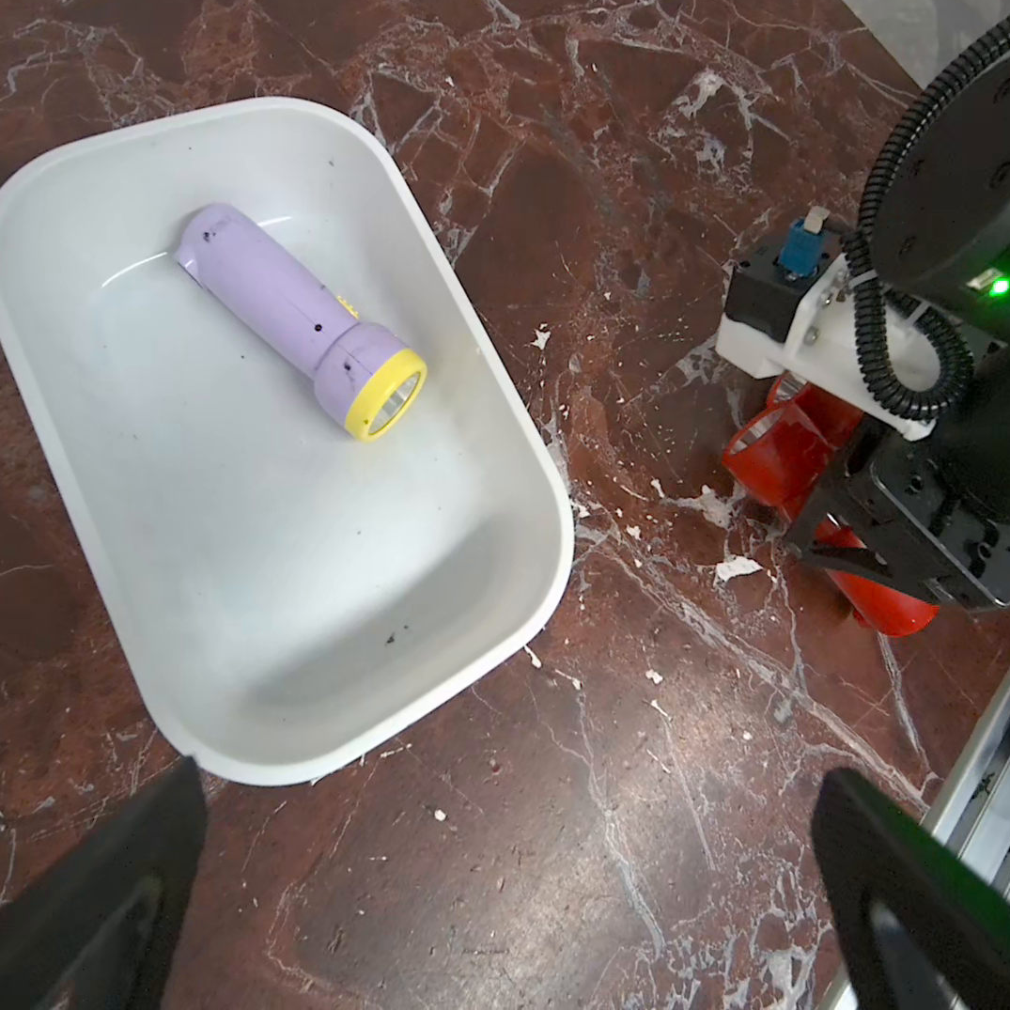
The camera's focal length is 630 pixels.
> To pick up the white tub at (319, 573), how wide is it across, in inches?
6.4 inches
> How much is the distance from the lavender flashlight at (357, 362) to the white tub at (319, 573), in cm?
9.2 centimetres
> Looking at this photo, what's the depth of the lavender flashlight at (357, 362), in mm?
273 millimetres
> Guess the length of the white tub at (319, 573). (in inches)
9.7 inches
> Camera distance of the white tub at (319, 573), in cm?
28.8 centimetres
